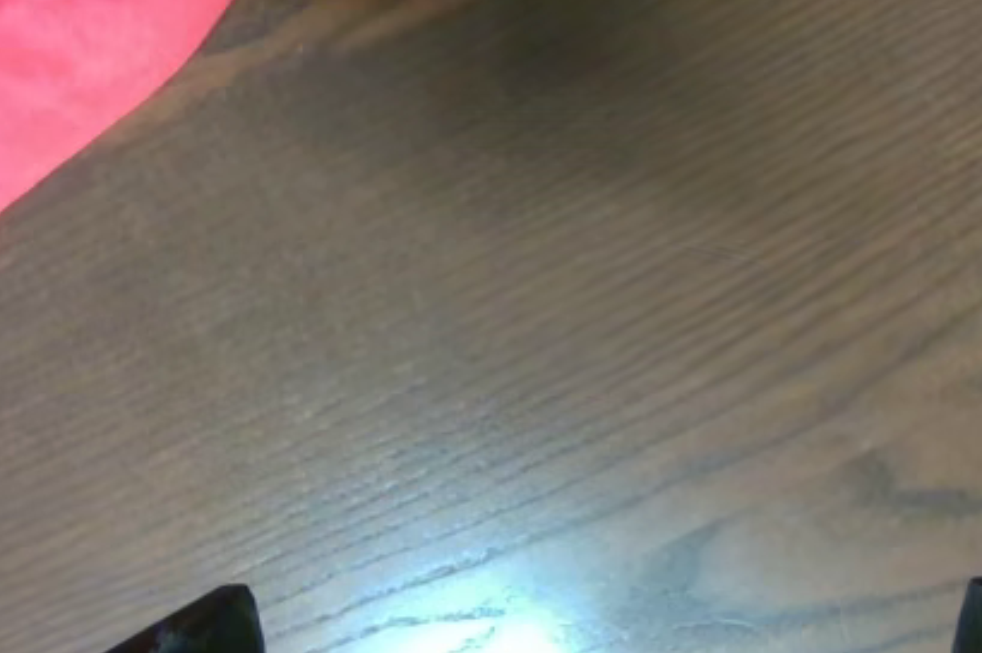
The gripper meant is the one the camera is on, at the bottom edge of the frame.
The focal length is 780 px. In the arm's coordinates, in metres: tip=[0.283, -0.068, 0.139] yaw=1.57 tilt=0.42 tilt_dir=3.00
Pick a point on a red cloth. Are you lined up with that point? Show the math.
Red cloth: pixel (15, 30)
Where the gripper would land: (574, 467)
Gap right in the image ≈ -0.166 m
Gap up in the image ≈ 0.130 m
Image right, in the arm's axes = (cos(yaw), sin(yaw)) = (cos(1.57), sin(1.57)) = (0.001, 1.000)
Image up, in the arm's axes = (-sin(yaw), cos(yaw)) = (-1.000, 0.001)
Move = gap right × image right + gap up × image up = -0.166 × (0.001, 1.000) + 0.130 × (-1.000, 0.001) = (-0.130, -0.166) m
Goal = tip + move = (0.283, -0.068) + (-0.130, -0.166) = (0.153, -0.234) m
Distance to move = √((-0.130)² + (-0.166)²) = 0.211 m
Lined up (within 0.02 m)? 0.211 ≥ 0.02, so no
